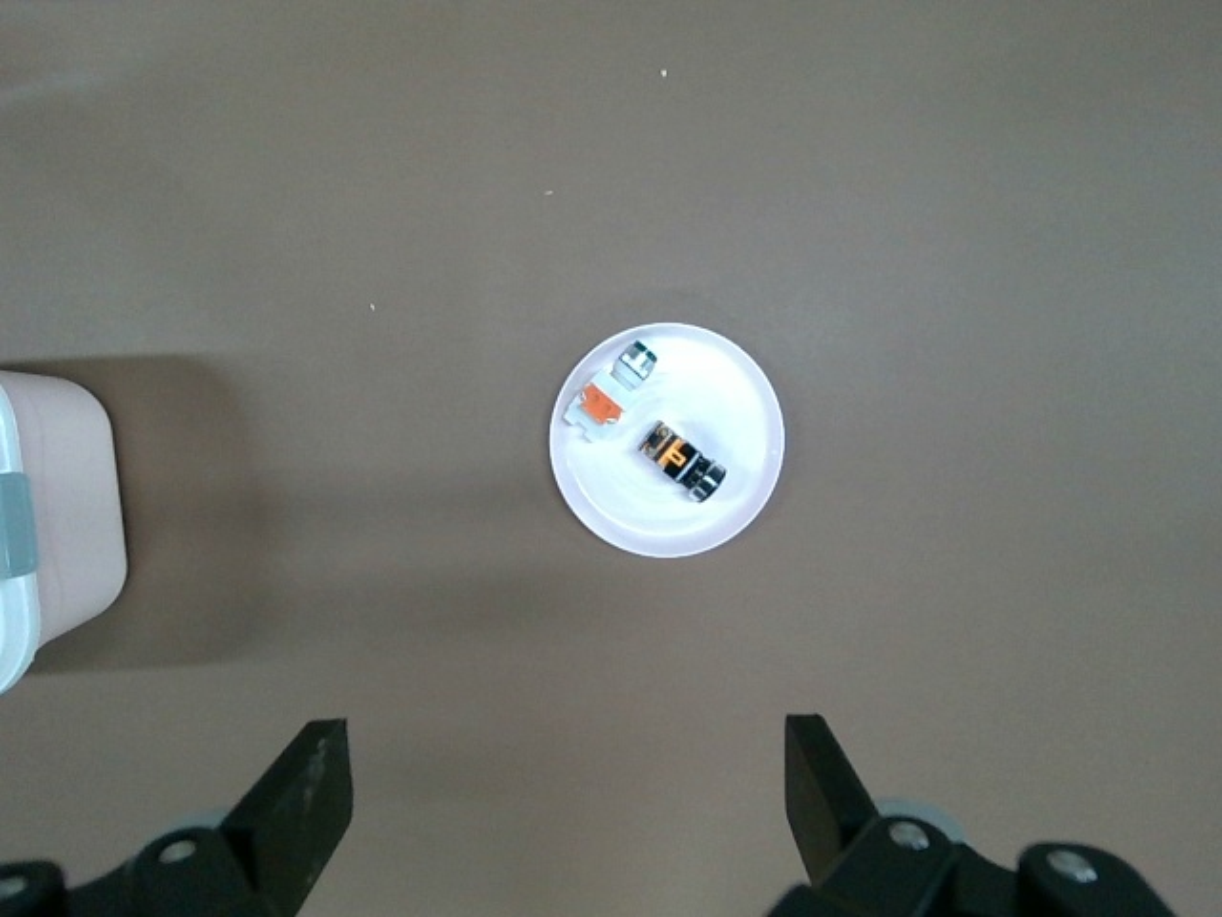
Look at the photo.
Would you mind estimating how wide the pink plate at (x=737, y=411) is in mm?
186 mm

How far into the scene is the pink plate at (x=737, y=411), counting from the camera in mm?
592 mm

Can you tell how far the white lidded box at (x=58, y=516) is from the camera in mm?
507 mm

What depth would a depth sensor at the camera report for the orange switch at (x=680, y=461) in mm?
565 mm

